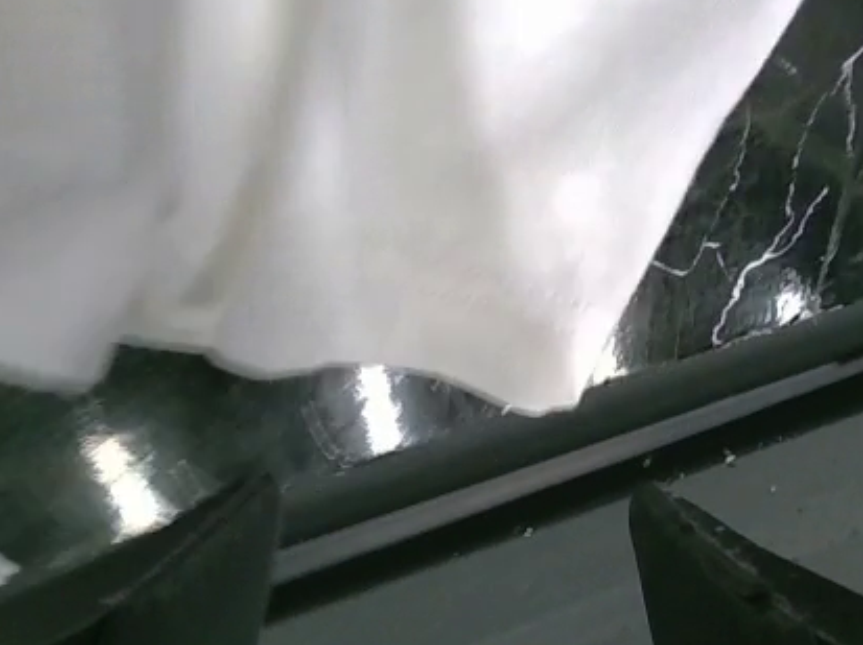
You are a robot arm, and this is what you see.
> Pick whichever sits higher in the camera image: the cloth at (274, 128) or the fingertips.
the cloth at (274, 128)
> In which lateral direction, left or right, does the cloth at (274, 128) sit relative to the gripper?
left
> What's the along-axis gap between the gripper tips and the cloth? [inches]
1.0 inches
